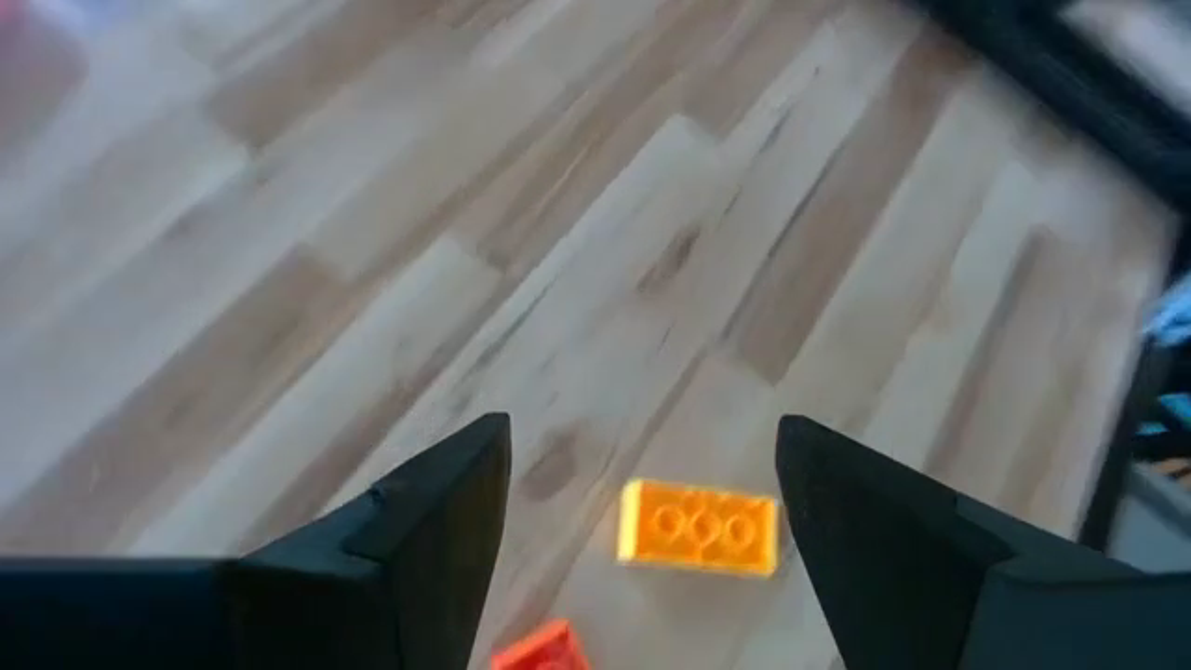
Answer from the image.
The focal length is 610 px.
In the real world, how wide is the orange block at 704,529 (centimetres)? Number only.
=> 3.3
